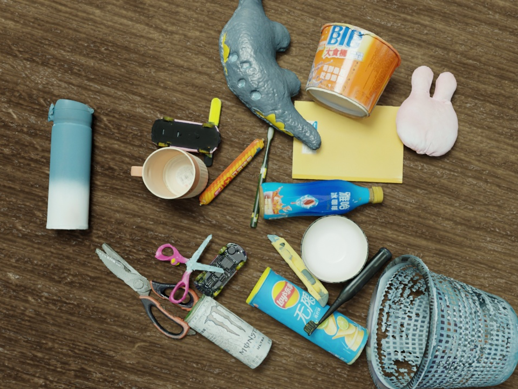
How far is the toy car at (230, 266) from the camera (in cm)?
87.0
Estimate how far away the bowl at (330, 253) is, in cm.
87.3
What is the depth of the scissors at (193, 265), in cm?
85.5
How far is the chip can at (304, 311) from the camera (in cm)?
86.0
